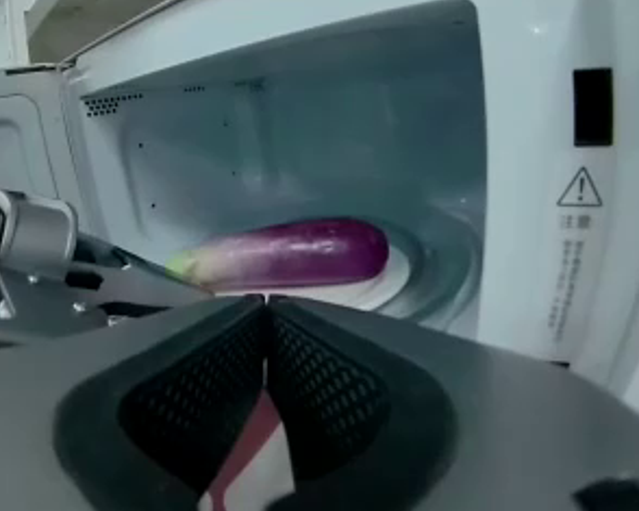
<question>i need the depth for the surface at (514, 275)
(A) 61mm
(B) 116mm</question>
<answer>B</answer>
<question>At what distance from the camera does the surface at (188, 264) appear?
(A) 331mm
(B) 505mm
(C) 217mm</question>
<answer>C</answer>
<question>Say the depth of the surface at (164, 377).
(A) 16mm
(B) 27mm
(C) 72mm
(D) 44mm</question>
<answer>C</answer>
<question>Let me know the depth of the surface at (174, 129).
(A) 316mm
(B) 576mm</question>
<answer>A</answer>
<question>Could you tell me how far apart the surface at (168, 103) and the surface at (220, 346) really are?
(A) 190mm
(B) 296mm
(C) 460mm
(D) 716mm</question>
<answer>B</answer>
<question>Is the surface at (316, 151) or is the surface at (220, 346) the farther one from the camera?
(A) the surface at (220, 346)
(B) the surface at (316, 151)</question>
<answer>B</answer>
<question>Can you measure the surface at (164, 377) to the surface at (514, 275)?
(A) 493mm
(B) 1026mm
(C) 237mm
(D) 114mm</question>
<answer>D</answer>
<question>What is the distance between the surface at (316, 151) and the surface at (188, 264), measured point to point?
(A) 160mm
(B) 96mm
(C) 268mm</question>
<answer>C</answer>
